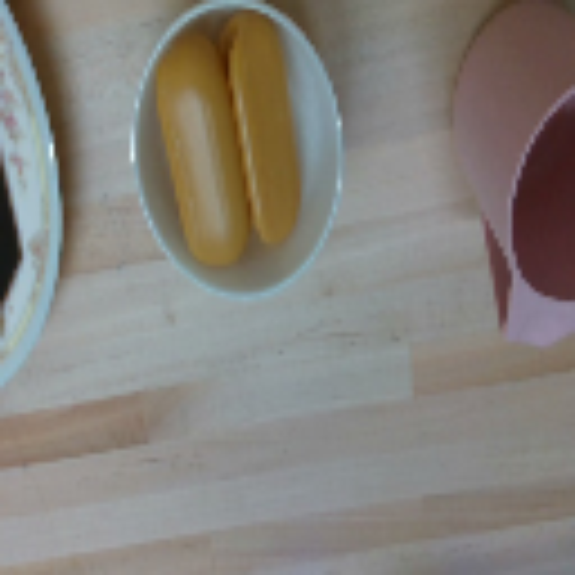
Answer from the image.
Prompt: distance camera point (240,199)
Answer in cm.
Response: Depth: 30.8cm.

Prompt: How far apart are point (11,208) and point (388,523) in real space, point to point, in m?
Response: That's roughly 0.329m.

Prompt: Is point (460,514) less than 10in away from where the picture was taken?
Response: No

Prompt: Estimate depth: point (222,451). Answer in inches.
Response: It's 16.8in away.

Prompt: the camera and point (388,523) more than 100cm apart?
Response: No

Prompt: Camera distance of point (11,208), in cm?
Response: It's 35.0cm away.

